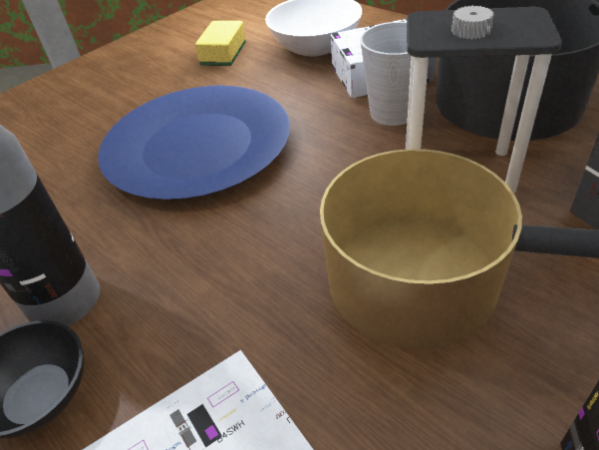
Say which is more distant from the camera: the bowl at (25, 378) or the sponge at (220, 43).
The sponge.
If you measured from the camera, would the cup at (387, 72) or the gear at (472, 22) be closer?
The gear.
Point (194, 448) — depth? Use cm.
41.6 centimetres.
